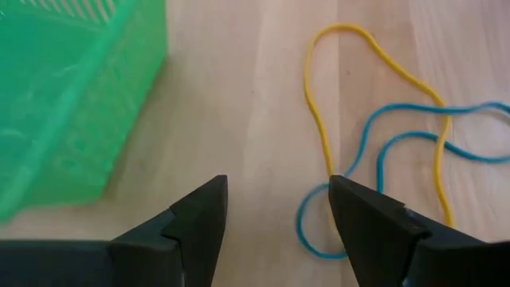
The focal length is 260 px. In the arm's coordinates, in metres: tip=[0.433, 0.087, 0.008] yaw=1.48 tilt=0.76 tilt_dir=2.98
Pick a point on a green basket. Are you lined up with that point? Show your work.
Green basket: at (82, 78)
Going straight down, the gripper lands at: (277, 197)
Gap right in the picture ≈ -0.062 m
Gap up in the picture ≈ 0.020 m
Picture right, in the arm's axes = (cos(yaw), sin(yaw)) = (cos(1.48), sin(1.48)) = (0.091, 0.996)
Picture up, in the arm's axes = (-sin(yaw), cos(yaw)) = (-0.996, 0.091)
Move = gap right × picture right + gap up × picture up = -0.062 × (0.091, 0.996) + 0.020 × (-0.996, 0.091) = (-0.026, -0.060) m
Target = tip + move = (0.433, 0.087) + (-0.026, -0.060) = (0.407, 0.027) m
Length of the move = √((-0.026)² + (-0.060)²) = 0.065 m
Lined up (within 0.02 m)? 0.065 ≥ 0.02, so no
